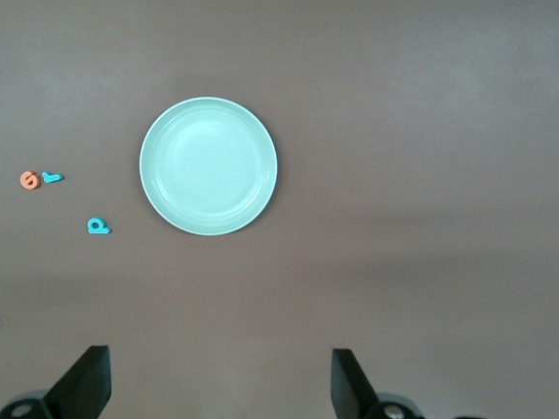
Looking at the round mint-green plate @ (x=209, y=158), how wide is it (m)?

0.196 meters

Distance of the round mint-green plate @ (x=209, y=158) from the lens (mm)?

561 millimeters

